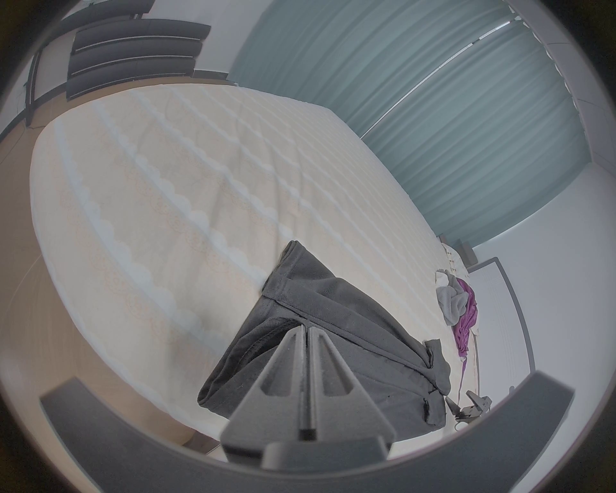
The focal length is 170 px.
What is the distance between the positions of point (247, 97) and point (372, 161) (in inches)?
30.37

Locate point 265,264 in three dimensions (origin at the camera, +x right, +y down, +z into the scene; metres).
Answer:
(-0.047, 0.020, 0.183)

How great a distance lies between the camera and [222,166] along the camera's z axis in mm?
203

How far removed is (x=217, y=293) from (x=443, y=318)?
0.755 metres

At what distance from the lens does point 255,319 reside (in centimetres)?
14.6

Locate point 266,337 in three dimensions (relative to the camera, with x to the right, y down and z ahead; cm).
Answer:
(-3.7, 8.2, 13.7)

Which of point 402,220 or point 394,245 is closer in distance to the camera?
point 394,245

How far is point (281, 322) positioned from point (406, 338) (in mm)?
247

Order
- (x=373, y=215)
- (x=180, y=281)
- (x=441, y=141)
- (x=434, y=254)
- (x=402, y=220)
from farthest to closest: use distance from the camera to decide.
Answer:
1. (x=441, y=141)
2. (x=434, y=254)
3. (x=402, y=220)
4. (x=373, y=215)
5. (x=180, y=281)

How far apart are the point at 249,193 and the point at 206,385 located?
21.8 centimetres

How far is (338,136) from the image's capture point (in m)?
0.682

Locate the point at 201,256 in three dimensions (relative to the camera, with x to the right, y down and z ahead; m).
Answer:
(-0.101, 0.009, 0.142)

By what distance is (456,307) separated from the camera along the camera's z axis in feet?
1.641

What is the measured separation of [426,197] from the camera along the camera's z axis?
4.650 feet

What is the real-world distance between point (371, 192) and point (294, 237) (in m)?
0.430

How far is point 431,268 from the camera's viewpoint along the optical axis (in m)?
0.641

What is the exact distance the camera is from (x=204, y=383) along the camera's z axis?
0.098 metres

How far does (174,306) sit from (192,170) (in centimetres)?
16.1

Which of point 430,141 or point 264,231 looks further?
point 430,141

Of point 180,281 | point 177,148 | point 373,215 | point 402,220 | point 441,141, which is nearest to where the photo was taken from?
point 180,281

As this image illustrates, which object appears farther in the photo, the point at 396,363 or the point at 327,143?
the point at 327,143

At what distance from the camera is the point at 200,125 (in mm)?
210

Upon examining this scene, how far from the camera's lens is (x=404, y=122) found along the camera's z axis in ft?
3.629
